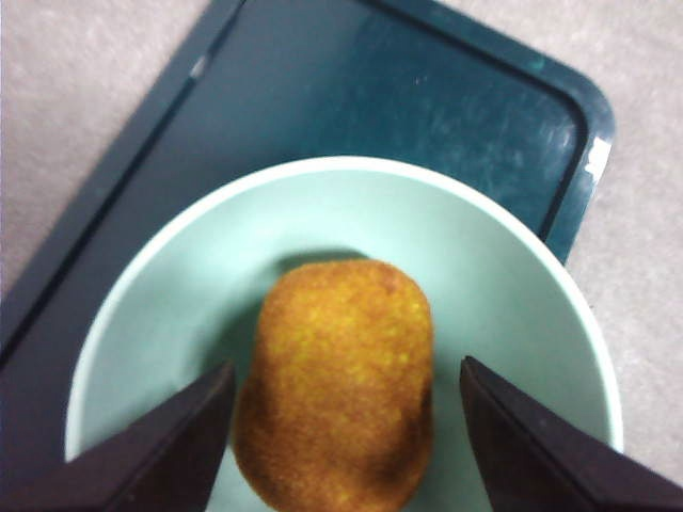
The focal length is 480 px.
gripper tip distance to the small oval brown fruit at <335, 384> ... 10 millimetres.
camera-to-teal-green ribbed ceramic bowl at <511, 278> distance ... 127 millimetres.
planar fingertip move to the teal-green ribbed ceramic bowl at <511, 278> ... Right: 42 millimetres and up: 21 millimetres.
